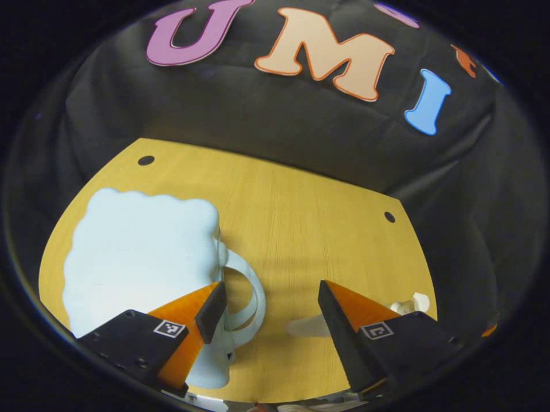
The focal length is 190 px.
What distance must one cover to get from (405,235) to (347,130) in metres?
0.541

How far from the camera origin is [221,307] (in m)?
0.126

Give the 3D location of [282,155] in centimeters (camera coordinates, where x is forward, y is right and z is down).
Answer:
(60.6, 2.7, -19.7)

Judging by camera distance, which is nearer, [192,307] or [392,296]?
[192,307]

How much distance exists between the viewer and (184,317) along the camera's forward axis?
0.080 meters

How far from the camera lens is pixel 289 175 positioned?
69.9 centimetres

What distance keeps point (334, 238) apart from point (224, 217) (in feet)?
1.072

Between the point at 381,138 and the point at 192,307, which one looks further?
the point at 381,138

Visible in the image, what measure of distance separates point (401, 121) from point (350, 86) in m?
0.224

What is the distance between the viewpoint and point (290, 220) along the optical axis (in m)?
0.530

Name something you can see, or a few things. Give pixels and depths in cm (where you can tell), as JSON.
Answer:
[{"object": "yellow wooden table", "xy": [310, 229], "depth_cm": 52.6}, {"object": "looped handle", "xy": [256, 299]}, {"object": "white tube", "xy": [307, 327]}]

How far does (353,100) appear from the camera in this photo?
0.418 meters

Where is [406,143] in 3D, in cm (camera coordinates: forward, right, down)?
(49.0, 46.3, -25.2)

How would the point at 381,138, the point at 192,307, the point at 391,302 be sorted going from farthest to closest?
1. the point at 381,138
2. the point at 391,302
3. the point at 192,307

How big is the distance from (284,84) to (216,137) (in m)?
0.299

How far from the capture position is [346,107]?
43.9cm

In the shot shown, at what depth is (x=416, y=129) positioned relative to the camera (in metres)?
0.440

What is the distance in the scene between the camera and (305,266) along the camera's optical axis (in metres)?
0.427
